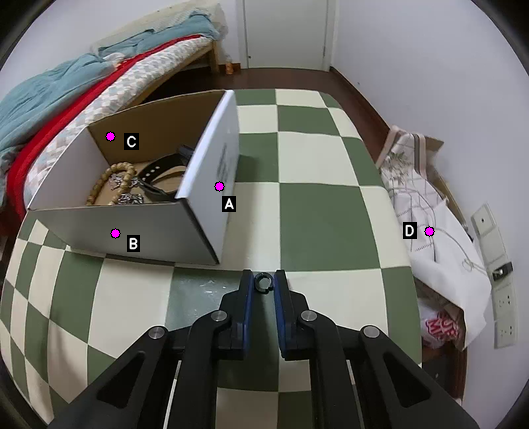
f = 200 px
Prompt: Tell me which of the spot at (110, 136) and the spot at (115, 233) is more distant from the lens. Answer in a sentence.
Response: Depth comparison of the spot at (110, 136) and the spot at (115, 233): the farther is the spot at (110, 136).

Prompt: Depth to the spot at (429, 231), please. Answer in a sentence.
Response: The image puts the spot at (429, 231) at a depth of 41.6 cm.

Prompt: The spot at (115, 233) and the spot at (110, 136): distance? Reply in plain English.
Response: Straight-line distance, the spot at (115, 233) to the spot at (110, 136): 14.4 cm.

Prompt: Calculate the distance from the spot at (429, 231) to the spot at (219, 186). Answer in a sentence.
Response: In the real scene, the spot at (429, 231) and the spot at (219, 186) are separated by 56.3 cm, point to point.

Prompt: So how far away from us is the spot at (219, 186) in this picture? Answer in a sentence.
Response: The image puts the spot at (219, 186) at a depth of 12.4 cm.

